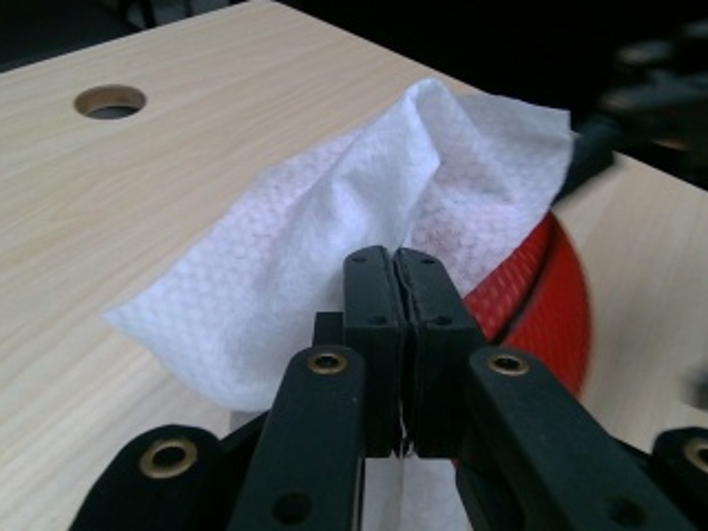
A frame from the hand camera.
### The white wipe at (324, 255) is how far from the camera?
114 millimetres

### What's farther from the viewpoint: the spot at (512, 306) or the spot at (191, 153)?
the spot at (191, 153)

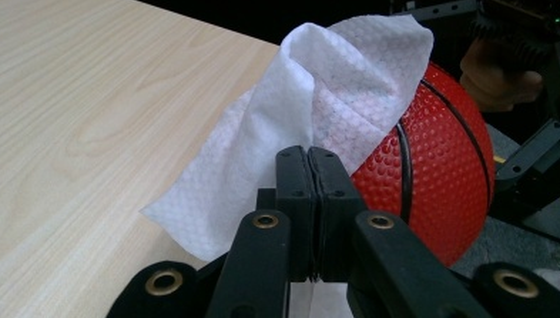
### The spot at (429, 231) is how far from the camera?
120 millimetres

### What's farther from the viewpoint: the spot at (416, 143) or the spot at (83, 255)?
the spot at (83, 255)

